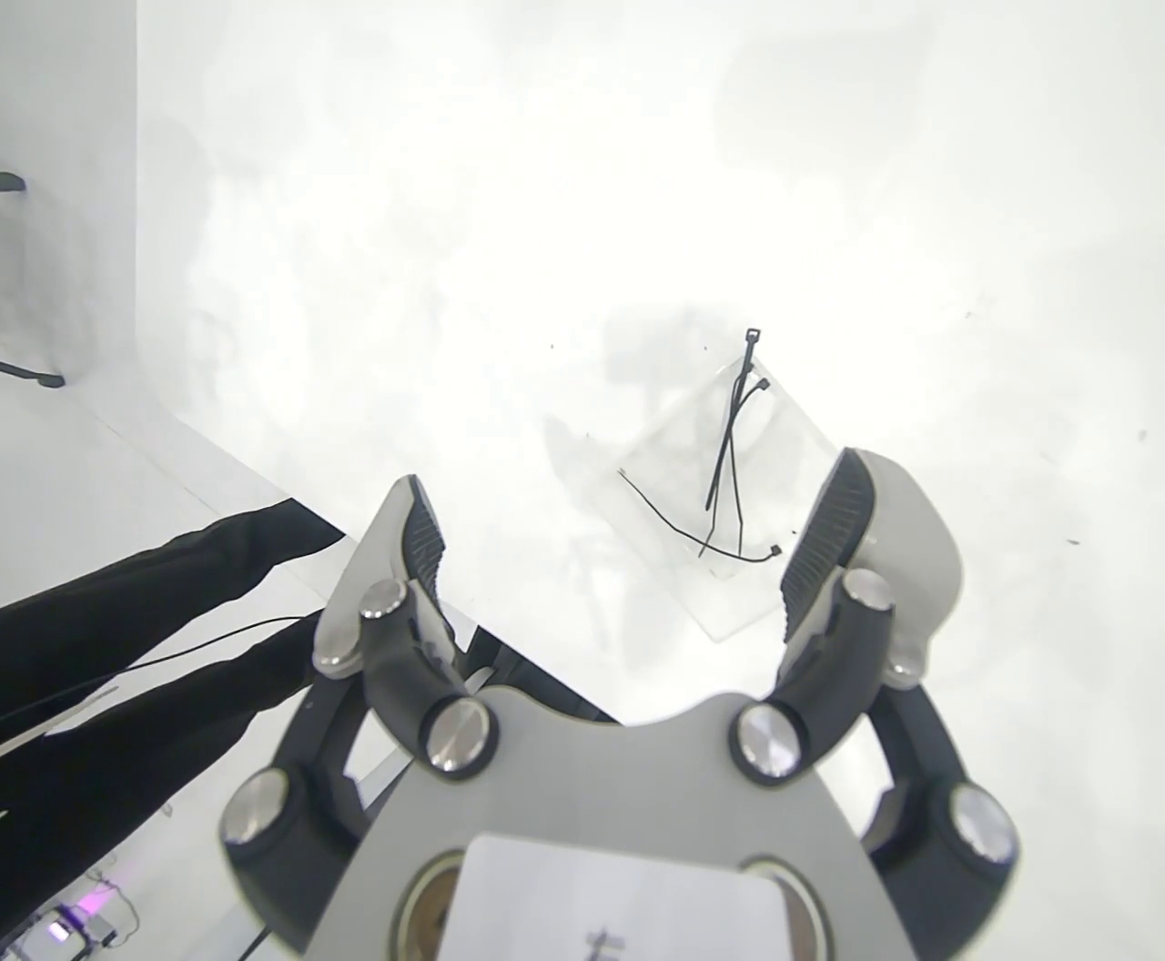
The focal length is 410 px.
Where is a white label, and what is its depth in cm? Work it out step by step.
Location: (528, 899)
Endpoints: (454, 897), (783, 897)
Size in the image = 783 - 454 = 329 px
Real size ≈ 3.5 cm
Depth = focal length * real size / size in the image = 410 * 3.5 / 329 = 4.4 cm
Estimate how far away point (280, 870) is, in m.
0.056
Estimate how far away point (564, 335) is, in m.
0.208
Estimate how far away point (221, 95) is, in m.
0.229
